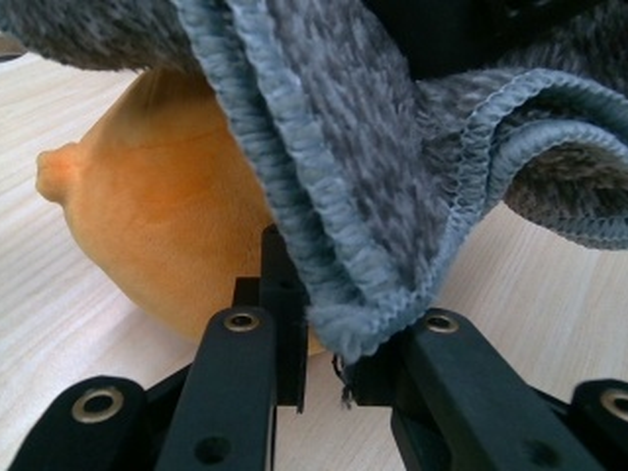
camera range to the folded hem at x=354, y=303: 6.9 centimetres
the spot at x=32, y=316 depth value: 16.8 centimetres
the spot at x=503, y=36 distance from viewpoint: 8.1 centimetres
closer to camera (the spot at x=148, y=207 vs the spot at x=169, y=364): the spot at x=148, y=207
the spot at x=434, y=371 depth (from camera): 6.3 centimetres
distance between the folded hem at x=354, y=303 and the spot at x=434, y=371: 1.5 centimetres
